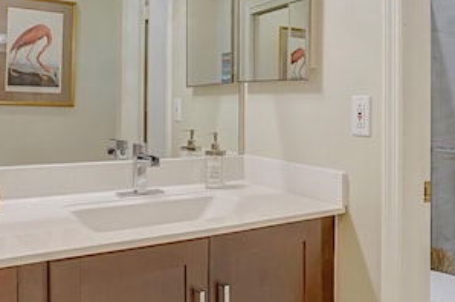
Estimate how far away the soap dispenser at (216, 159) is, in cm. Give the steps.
Edges: (214, 132), (214, 187)
Real size ≈ 20.1 cm
Apparent size = 187 − 132 = 55 px
Focal length ≈ 490 px
Distance from the camera = focal length × real size ÷ apparent size = 490 × 20.1 ÷ 55 = 179.1 cm
